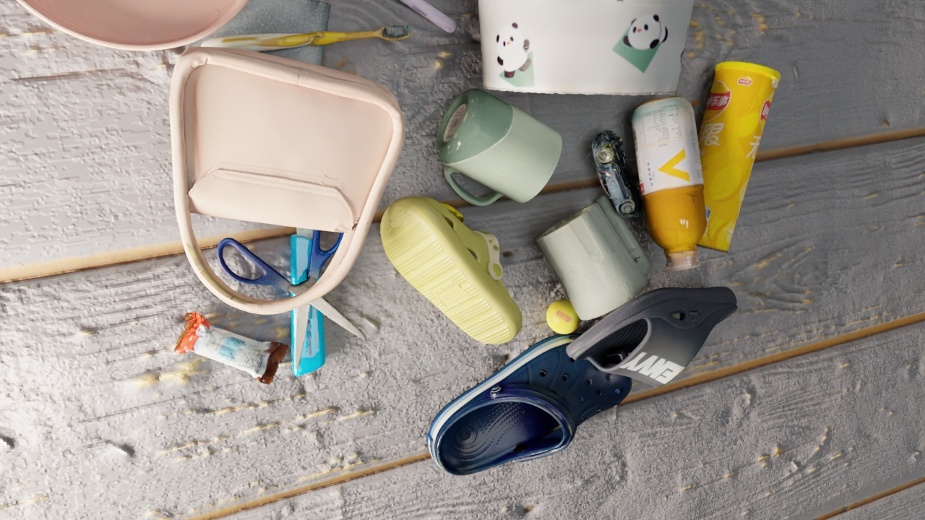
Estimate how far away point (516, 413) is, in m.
0.698
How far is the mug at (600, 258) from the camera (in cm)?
73.6
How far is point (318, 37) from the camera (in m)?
0.595
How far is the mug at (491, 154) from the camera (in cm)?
67.8
